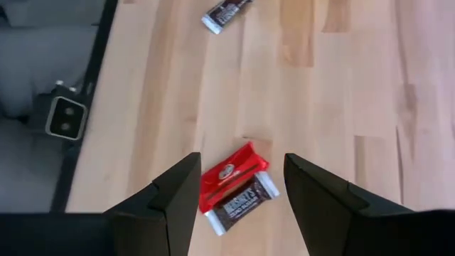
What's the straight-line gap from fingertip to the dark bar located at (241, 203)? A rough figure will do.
Close to 6 inches.
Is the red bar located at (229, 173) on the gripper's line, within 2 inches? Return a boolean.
false
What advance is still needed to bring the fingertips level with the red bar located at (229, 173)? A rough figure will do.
Close to 4 inches.
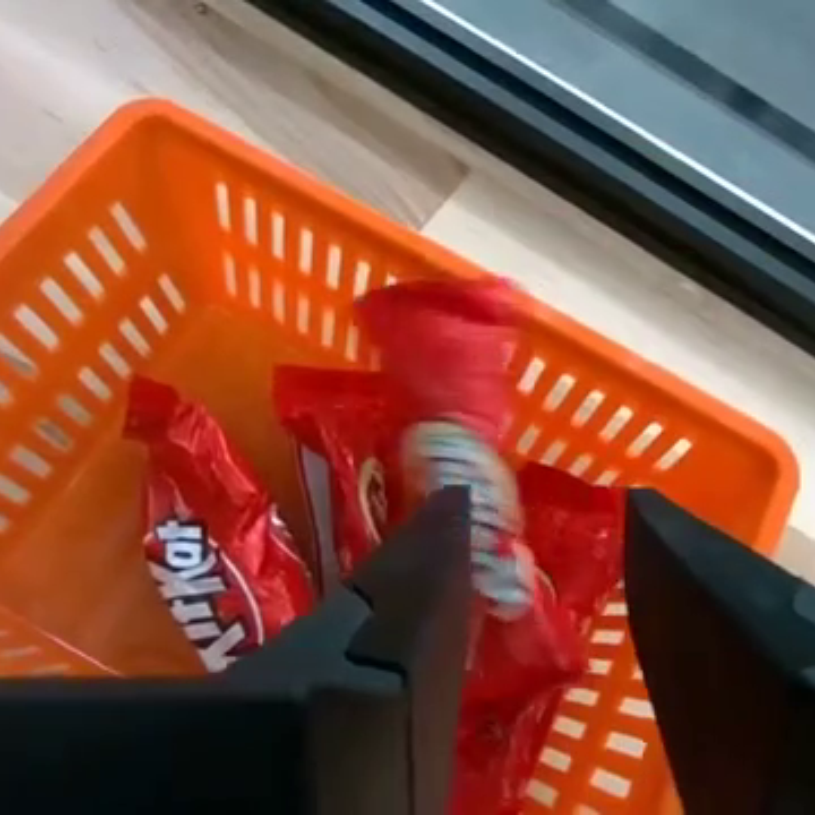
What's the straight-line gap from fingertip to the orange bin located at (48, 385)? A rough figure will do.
Close to 5 inches.
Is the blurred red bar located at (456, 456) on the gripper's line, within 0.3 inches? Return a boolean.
false
